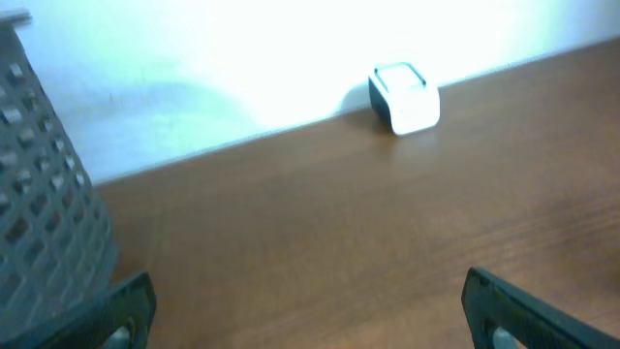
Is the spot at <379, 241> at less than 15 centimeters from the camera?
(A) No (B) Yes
(A) No
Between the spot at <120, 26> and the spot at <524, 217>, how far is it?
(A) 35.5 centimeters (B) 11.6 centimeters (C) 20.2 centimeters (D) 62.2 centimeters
(D) 62.2 centimeters
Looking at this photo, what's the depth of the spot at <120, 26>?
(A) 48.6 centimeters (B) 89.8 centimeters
(A) 48.6 centimeters
